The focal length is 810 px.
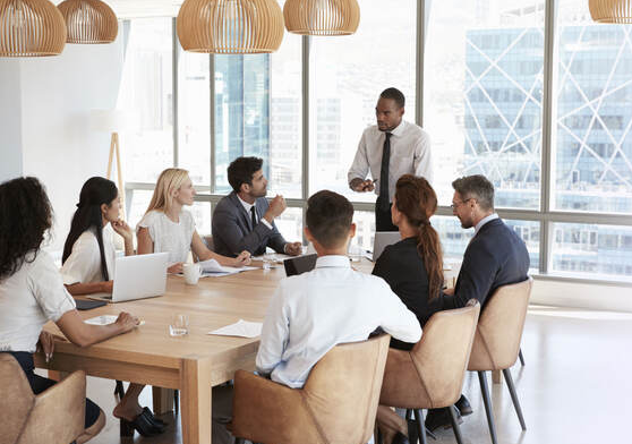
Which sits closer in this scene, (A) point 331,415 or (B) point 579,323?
(A) point 331,415

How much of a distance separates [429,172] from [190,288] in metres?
2.53

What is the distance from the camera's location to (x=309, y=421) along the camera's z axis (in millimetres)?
2863

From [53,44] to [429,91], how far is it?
4.85 meters

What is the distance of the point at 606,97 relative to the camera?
7764 millimetres

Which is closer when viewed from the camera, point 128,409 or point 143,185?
point 128,409

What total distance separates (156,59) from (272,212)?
5.47 metres

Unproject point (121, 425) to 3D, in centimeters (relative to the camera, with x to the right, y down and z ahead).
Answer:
(-103, 108, 431)

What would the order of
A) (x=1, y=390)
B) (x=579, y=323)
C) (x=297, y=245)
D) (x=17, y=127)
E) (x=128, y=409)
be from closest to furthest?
(x=1, y=390)
(x=128, y=409)
(x=297, y=245)
(x=579, y=323)
(x=17, y=127)

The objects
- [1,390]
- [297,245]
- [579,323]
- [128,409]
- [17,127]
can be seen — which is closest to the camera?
[1,390]

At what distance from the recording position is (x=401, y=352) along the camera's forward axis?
3510 mm

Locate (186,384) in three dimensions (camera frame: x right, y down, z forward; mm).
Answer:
(-459, 575, 2877)

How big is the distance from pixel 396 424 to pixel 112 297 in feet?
4.76

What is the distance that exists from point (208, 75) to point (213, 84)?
0.53ft

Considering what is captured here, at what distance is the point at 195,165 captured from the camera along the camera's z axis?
32.2ft

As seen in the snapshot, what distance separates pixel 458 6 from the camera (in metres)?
8.28

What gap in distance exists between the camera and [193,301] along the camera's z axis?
3930mm

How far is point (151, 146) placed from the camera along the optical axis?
10.2 meters

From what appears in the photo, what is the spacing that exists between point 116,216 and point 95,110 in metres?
5.74

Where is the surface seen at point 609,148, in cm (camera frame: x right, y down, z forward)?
(280, -70, 779)

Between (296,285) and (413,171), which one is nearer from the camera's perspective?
(296,285)

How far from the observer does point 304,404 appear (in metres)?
2.85

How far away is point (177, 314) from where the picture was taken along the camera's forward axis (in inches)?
144
